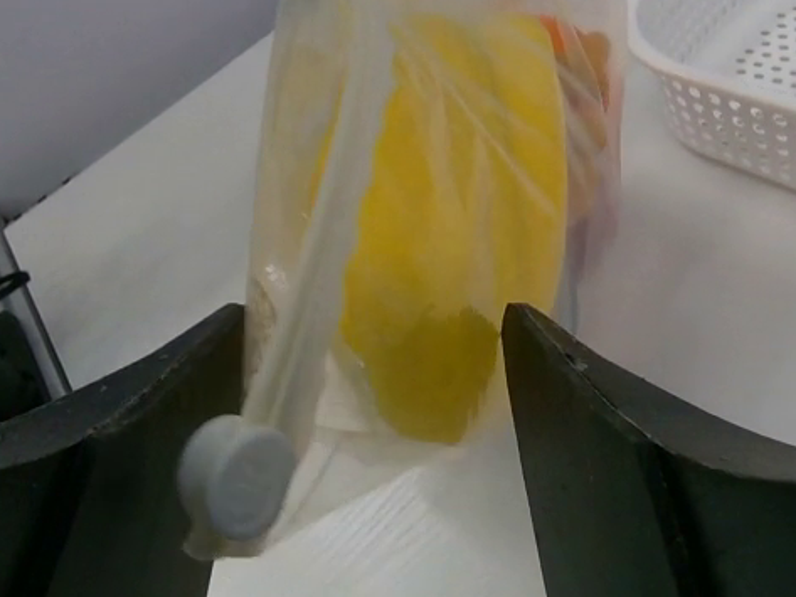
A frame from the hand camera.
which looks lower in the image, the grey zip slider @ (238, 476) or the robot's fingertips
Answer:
The grey zip slider @ (238, 476) is lower in the image.
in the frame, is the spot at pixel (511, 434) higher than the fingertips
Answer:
No.
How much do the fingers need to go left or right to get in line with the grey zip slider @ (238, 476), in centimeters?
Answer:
Approximately 1.8 cm to the left.
